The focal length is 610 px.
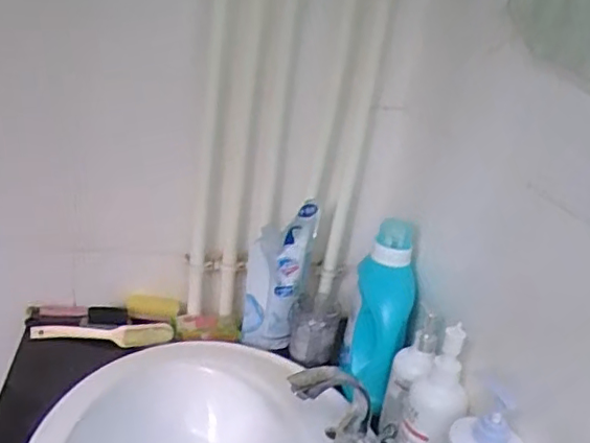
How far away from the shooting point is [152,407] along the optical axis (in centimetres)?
88.3

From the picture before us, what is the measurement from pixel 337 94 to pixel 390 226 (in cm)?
21.8

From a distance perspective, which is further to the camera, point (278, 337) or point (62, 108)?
point (278, 337)

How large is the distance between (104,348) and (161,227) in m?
0.241

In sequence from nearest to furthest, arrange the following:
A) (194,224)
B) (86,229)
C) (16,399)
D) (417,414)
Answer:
(417,414) < (16,399) < (86,229) < (194,224)

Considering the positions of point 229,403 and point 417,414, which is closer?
point 417,414

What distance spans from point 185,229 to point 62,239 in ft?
0.743

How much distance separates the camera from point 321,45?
2.982ft

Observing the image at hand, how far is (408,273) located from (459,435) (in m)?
0.283

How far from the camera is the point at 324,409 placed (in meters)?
0.876

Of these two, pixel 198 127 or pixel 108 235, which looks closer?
pixel 198 127

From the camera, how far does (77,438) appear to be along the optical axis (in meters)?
0.821

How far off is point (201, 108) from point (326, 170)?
24.7 cm

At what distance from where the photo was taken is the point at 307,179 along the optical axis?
1031 mm

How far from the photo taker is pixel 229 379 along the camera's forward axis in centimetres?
92.9

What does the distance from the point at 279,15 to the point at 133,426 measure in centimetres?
61.2

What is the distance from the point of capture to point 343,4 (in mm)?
886

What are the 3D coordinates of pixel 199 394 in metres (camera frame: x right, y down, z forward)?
(-0.140, 0.254, 0.900)

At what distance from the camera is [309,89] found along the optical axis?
92.4 centimetres

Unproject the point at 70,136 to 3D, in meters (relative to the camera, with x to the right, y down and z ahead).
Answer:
(-0.263, -0.100, 0.721)

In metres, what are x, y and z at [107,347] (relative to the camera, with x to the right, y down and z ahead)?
(-0.303, 0.203, 0.990)

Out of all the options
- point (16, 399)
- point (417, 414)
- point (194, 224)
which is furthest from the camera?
point (194, 224)

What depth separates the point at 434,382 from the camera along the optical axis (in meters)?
0.762
